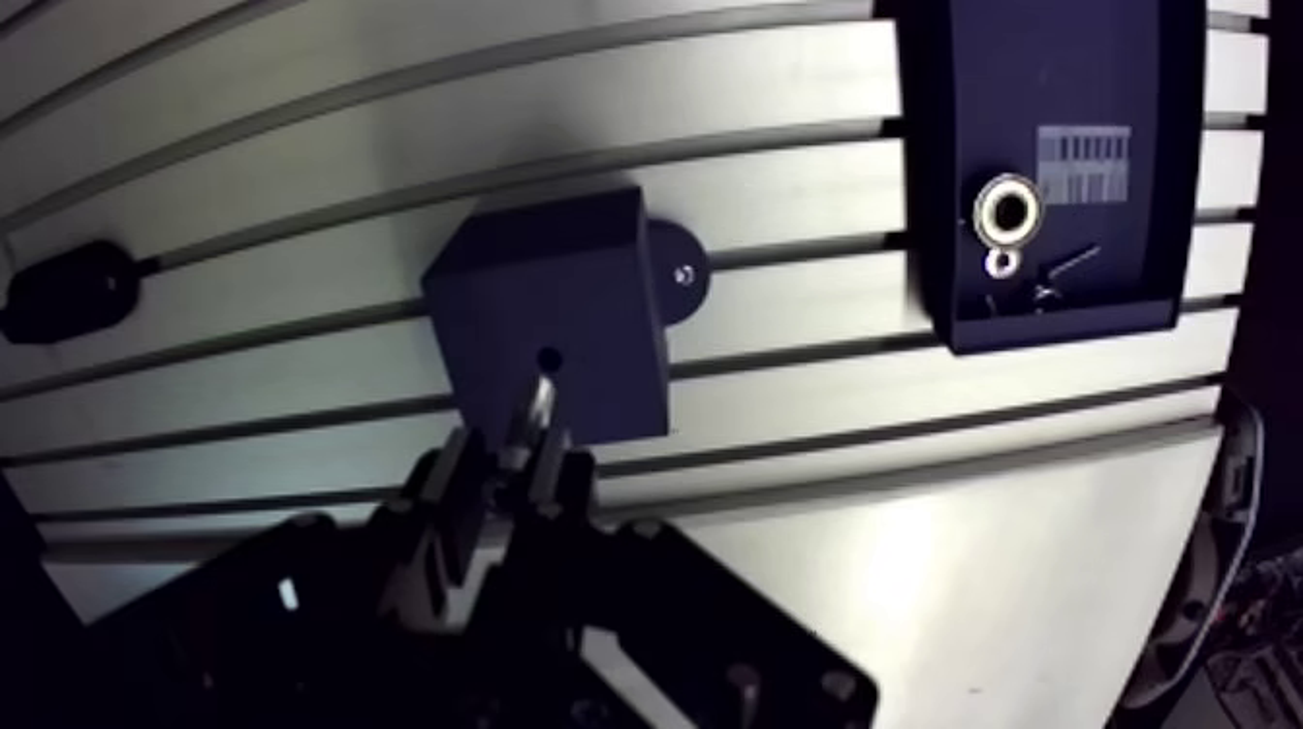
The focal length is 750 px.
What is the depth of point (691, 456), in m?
0.37
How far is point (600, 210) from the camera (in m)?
0.28
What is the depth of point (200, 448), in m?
0.36
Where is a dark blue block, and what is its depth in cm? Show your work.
Location: (540, 303)
Endpoints: (440, 344), (656, 310)
Size in the image = √((656 - 440)² + (344 - 310)²) = 219 px
Physical size ≈ 7.6 cm
Depth = focal length × physical size / size in the image = 750 × 7.6 / 219 = 26.0 cm
